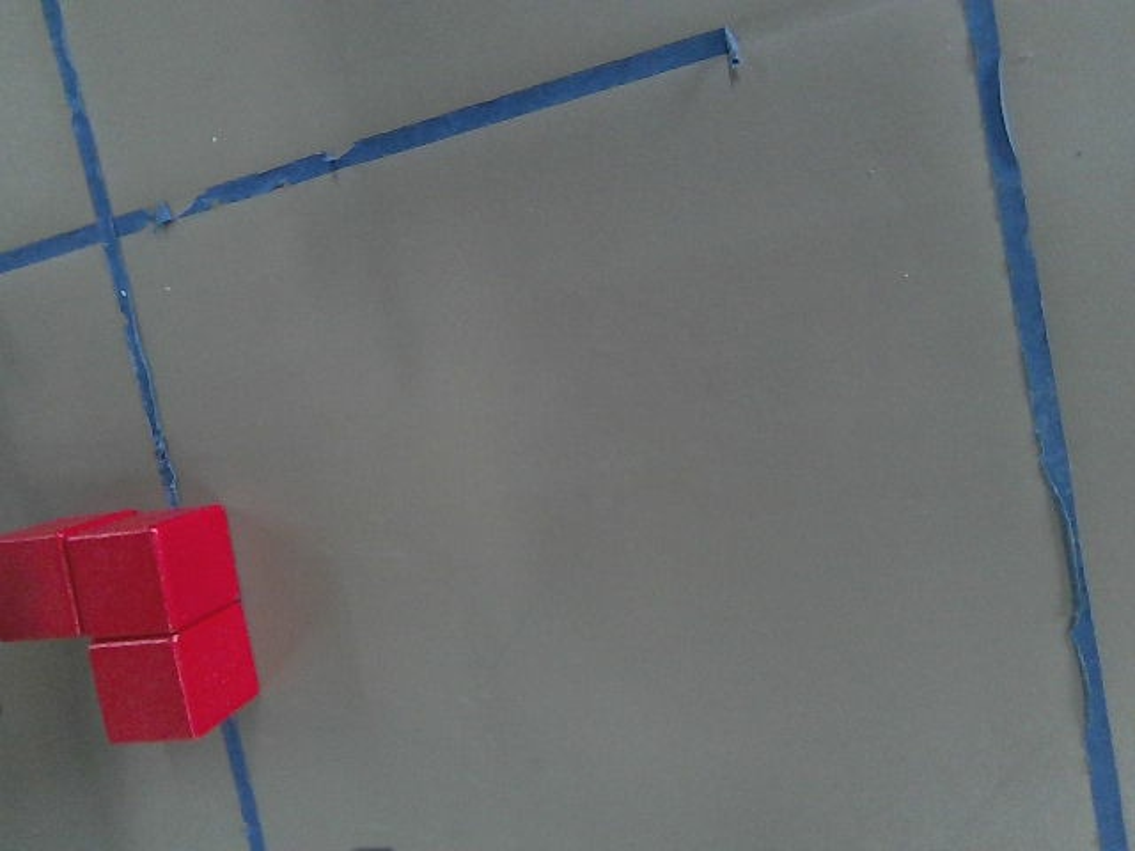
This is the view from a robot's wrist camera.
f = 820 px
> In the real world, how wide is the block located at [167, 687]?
4.6 centimetres or so.
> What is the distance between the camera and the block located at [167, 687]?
It's about 36.6 centimetres away.
